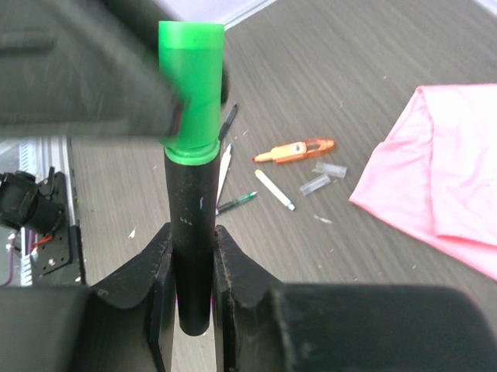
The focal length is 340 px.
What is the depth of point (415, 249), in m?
0.381
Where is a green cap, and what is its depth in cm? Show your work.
Position in the image: (190, 40)
Edge pixels: (191, 22), (191, 165)
Apparent size = 165 - 22 = 143 px
Actual size ~ 3.6 cm
Distance from the camera = focal length * actual size / apparent size = 340 * 3.6 / 143 = 8.6 cm
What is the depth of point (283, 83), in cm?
54.9
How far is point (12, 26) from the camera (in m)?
0.080
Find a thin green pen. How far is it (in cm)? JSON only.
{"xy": [243, 199], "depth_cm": 48.9}
